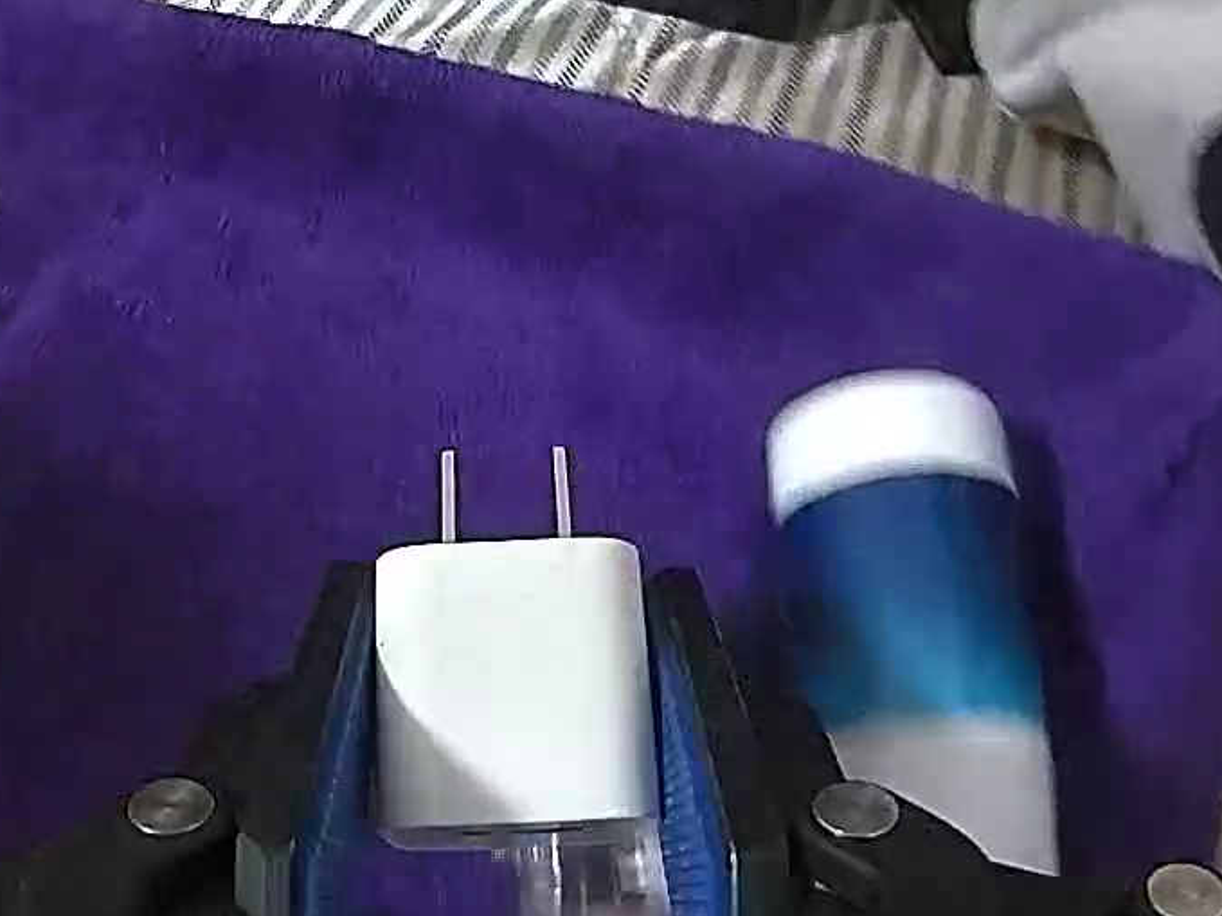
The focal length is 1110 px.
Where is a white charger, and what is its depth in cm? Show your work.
Location: (506, 646)
Endpoints: (376, 652), (646, 641)
Apparent span = √((646 - 376)² + (652 - 641)²) = 270 px
Real span ≈ 2.5 cm
Distance from the camera = focal length · real span / apparent span = 1110 · 2.5 / 270 = 10.3 cm
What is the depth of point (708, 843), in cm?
7.3
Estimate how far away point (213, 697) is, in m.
0.161
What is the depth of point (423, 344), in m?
0.194
